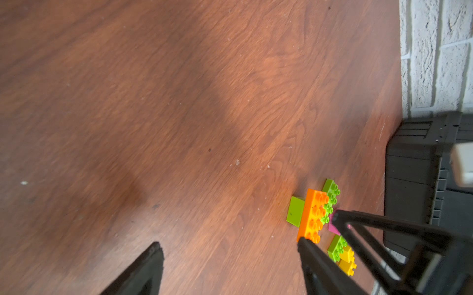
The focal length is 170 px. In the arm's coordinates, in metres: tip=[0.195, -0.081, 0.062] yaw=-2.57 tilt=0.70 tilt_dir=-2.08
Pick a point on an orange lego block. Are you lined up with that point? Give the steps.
Orange lego block: pixel (317, 199)
Going straight down, the gripper lands at: (193, 207)
Offset right in the image: about 0.142 m
Offset up in the image: about -0.019 m, after correcting for the viewing angle (in raw pixels, the point is above the landing spot)
Image right, in the arm's axes = (cos(yaw), sin(yaw)) = (cos(-2.57), sin(-2.57)) = (-0.841, -0.541)
Image up, in the arm's axes = (-sin(yaw), cos(yaw)) = (0.541, -0.841)
Move = offset right * image right + offset up * image up = 0.142 * (-0.841, -0.541) + (-0.019) * (0.541, -0.841) = (-0.130, -0.061) m
Goal = tip + move = (0.195, -0.081) + (-0.130, -0.061) = (0.065, -0.142) m
Distance to move = sqrt((-0.130)^2 + (-0.061)^2) = 0.144 m
Lined up (within 0.02 m)? 0.144 >= 0.02, so no
